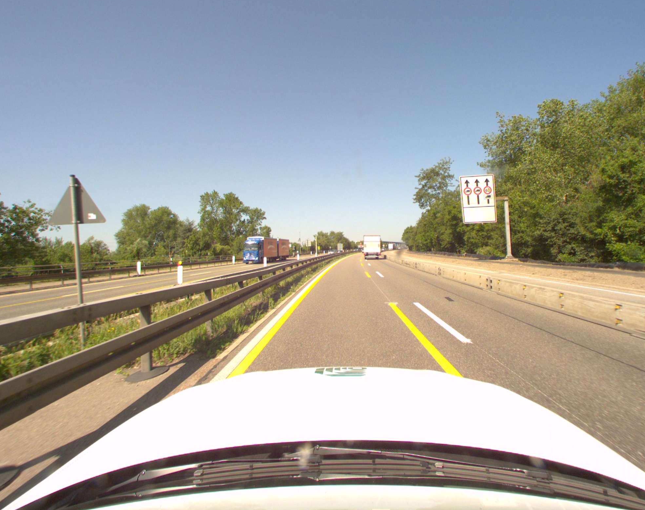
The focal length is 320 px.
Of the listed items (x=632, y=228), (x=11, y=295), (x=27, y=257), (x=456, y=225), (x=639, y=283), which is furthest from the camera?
(x=456, y=225)

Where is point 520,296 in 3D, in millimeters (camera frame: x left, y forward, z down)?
(-5582, 8714, 1143)

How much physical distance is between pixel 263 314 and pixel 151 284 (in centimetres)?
1685

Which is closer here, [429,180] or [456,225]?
[456,225]

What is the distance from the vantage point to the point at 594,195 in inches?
794

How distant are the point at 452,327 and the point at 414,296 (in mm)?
4181

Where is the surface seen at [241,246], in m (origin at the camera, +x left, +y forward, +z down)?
(19.21, 77.94, -1.96)

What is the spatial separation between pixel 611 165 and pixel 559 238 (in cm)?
753

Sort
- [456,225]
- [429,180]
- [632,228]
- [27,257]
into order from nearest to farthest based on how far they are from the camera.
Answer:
[632,228] → [27,257] → [456,225] → [429,180]

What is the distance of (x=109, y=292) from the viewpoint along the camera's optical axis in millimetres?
17901

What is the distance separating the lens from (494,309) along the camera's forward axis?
7605 mm

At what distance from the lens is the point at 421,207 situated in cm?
5526

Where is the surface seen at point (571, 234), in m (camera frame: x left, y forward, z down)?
(-18.08, 22.21, -1.45)

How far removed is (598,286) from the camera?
1139 cm

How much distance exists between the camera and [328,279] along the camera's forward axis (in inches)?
658

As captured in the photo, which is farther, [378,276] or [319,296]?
[378,276]

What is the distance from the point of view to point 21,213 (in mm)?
24927

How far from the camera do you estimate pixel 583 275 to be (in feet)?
43.9

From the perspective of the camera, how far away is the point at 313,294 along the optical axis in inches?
441

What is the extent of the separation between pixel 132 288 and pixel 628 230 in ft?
91.3

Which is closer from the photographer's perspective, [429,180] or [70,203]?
[70,203]

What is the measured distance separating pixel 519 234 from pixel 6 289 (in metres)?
38.3

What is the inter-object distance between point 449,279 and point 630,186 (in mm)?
11434
